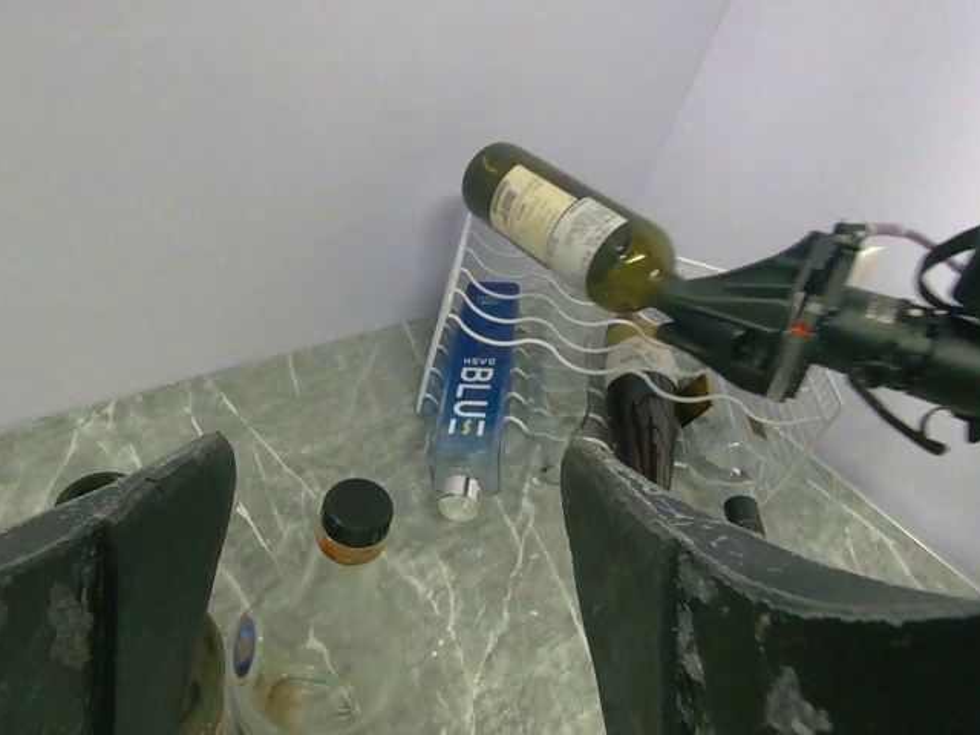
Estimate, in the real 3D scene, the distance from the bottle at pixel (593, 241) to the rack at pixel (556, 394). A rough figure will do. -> 266 millimeters.
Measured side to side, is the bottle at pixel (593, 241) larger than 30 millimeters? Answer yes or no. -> Yes.
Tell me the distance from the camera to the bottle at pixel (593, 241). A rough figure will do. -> 487 millimeters.
